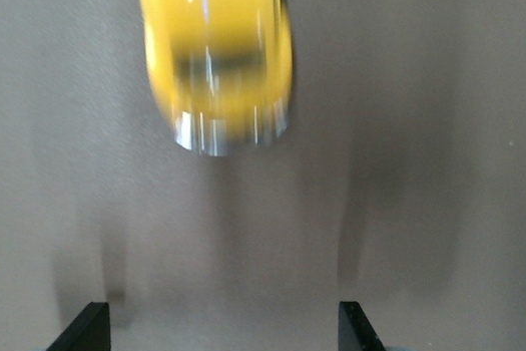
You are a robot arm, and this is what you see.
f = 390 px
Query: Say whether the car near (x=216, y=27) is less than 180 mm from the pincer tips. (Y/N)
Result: Y
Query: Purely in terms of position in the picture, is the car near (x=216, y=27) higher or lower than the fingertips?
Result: higher
